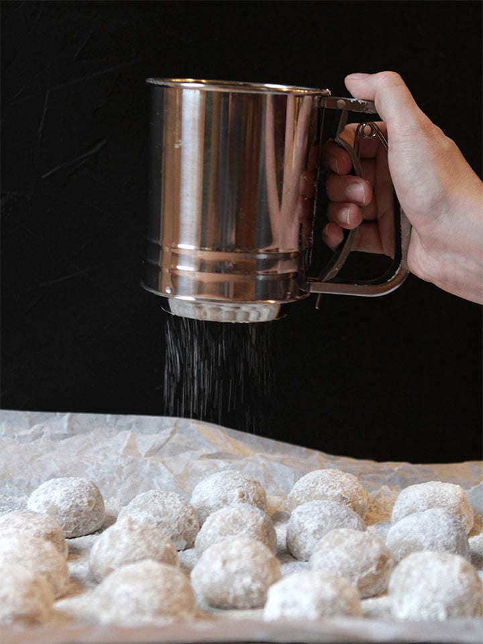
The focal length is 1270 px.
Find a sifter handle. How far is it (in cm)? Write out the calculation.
Pixel: (349, 235)
Edge pixels: (355, 98), (365, 296)
Apparent size = √((365 - 355)² + (296 - 98)²) = 198 px
True size ≈ 10.7 cm
Depth = focal length · true size / apparent size = 1270 · 10.7 / 198 = 68.6 cm
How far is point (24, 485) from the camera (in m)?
0.741
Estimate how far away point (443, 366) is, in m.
0.868
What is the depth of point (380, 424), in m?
0.873
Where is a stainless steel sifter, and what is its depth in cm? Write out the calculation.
Pixel: (247, 199)
Edge pixels: (219, 82), (276, 316)
Apparent size = √((276 - 219)² + (316 - 82)²) = 241 px
True size ≈ 11.7 cm
Depth = focal length · true size / apparent size = 1270 · 11.7 / 241 = 61.7 cm
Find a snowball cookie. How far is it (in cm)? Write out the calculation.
Pixel: (144, 594)
Edge pixels: (96, 598), (192, 591)
Apparent size = √((192 - 96)² + (598 - 591)²) = 96 px
True size ≈ 4.2 cm
Depth = focal length · true size / apparent size = 1270 · 4.2 / 96 = 55.6 cm
